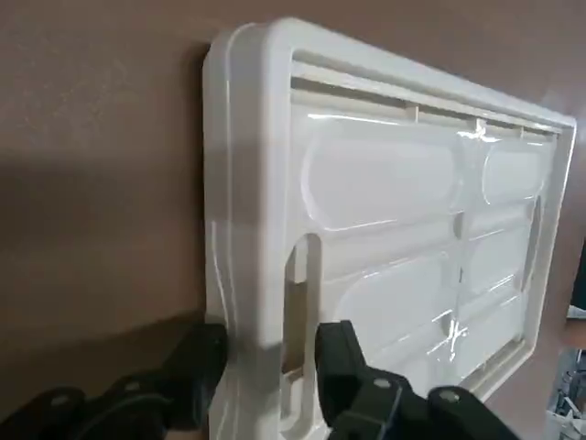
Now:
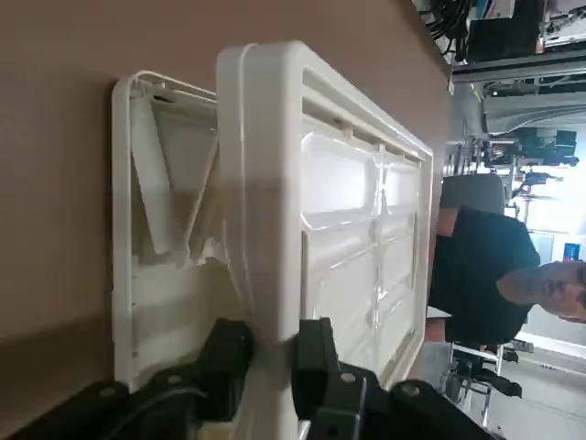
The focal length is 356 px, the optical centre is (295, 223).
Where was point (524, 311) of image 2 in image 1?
out of view
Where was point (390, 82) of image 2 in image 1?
[552, 24]
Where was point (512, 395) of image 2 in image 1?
out of view
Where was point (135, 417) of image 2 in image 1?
on the gripper
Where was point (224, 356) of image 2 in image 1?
on the gripper
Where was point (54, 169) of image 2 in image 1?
[135, 167]
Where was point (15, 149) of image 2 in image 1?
[89, 147]
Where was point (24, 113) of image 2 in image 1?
[98, 99]
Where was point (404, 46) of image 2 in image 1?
out of view
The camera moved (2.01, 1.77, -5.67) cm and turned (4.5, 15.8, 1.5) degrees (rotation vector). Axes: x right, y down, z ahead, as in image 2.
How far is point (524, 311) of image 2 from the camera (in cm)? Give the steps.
Same point in image 1: out of view, so can't triangulate
Depth ≈ 114.2 cm
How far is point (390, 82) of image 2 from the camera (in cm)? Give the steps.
Same point in image 1: (552, 24)
Lens distortion: small
Corrected for the turn = (552, 24) rotated by (-4.5, -15.8, -1.5) degrees = (415, 78)
Parallax in x = 415 − 390 = 25 px
Pixels from centre = 415 − 295 = 120 px
Depth = (focal length × move right − pixels from centre × move ahead) / parallax = (356 × 2.01 − 120 × (-5.67)) / 25 = (715.56 − (-680.4)) / 25 = 1395.96 / 25 = 55.8 cm
